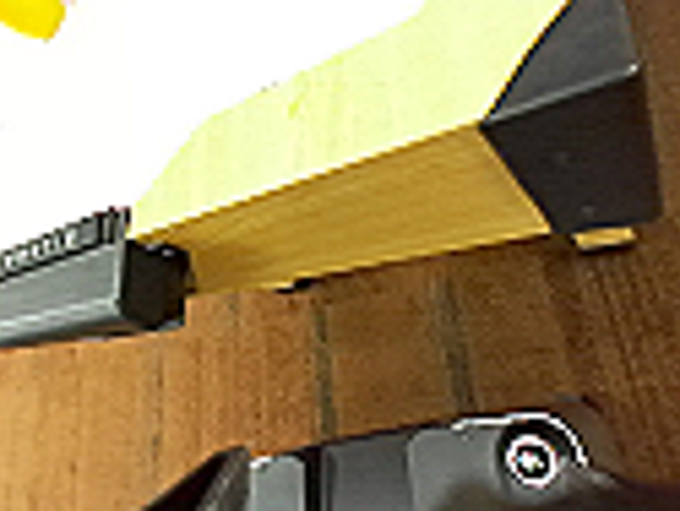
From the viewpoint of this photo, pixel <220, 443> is 1259 mm away.
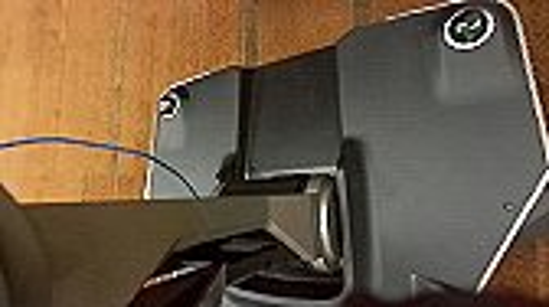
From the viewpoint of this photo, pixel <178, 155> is 590 mm away.
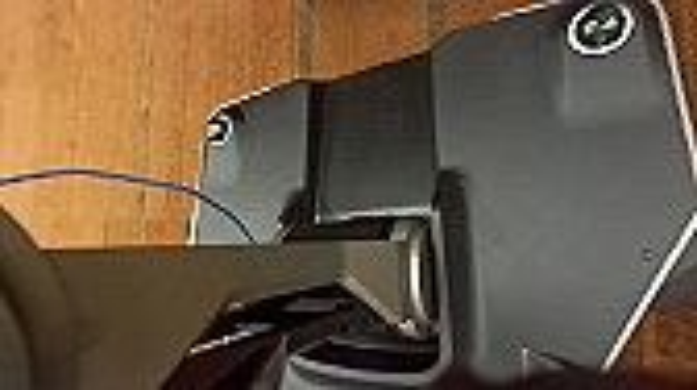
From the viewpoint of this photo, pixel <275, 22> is 963 mm away.
